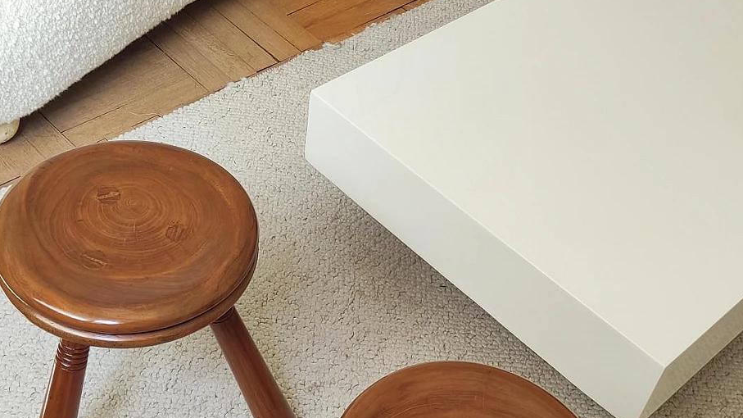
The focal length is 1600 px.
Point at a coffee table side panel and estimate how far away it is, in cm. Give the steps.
Position in the image: (484, 265)
Edges: (308, 122), (646, 402)
Apparent span = sqrt((646 - 308)^2 + (402 - 122)^2) = 439 px
Actual span ≈ 61.3 cm
Distance from the camera = focal length * actual span / apparent span = 1600 * 61.3 / 439 = 223.4 cm
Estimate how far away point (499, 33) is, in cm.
250.7
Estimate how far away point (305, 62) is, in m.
2.866
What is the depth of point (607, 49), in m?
2.510
